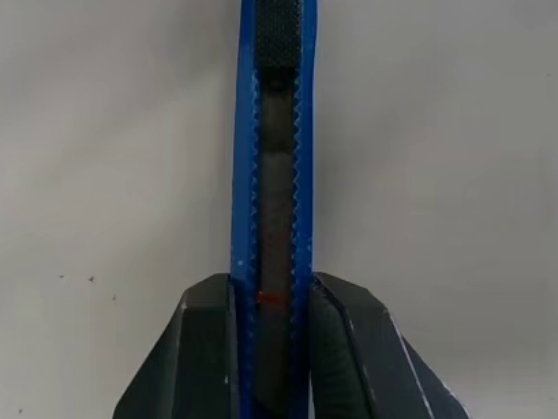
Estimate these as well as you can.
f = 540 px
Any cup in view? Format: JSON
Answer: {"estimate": false}
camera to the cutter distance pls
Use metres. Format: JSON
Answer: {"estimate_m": 0.096}
